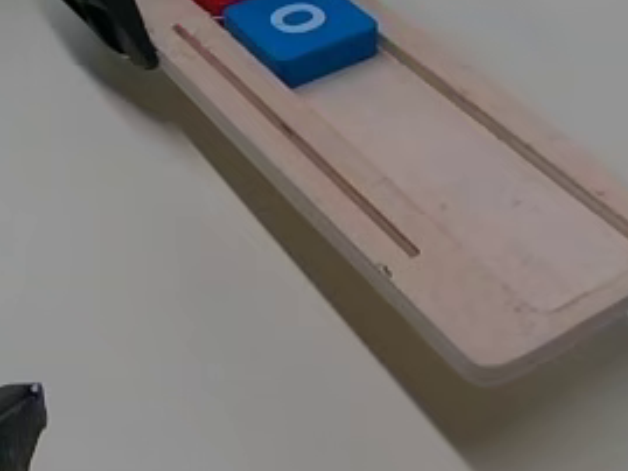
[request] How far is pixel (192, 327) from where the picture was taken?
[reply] ~21.4cm
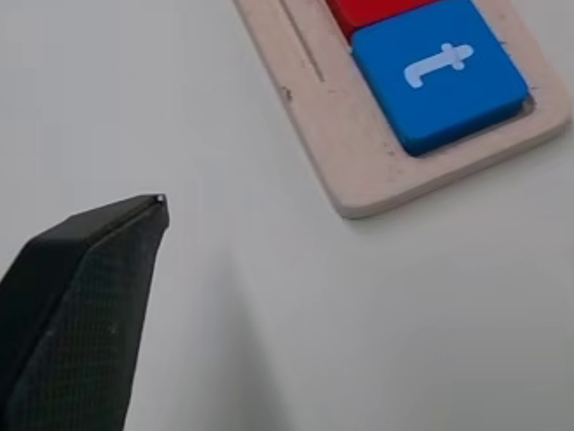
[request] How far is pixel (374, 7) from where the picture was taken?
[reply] ~15.4cm
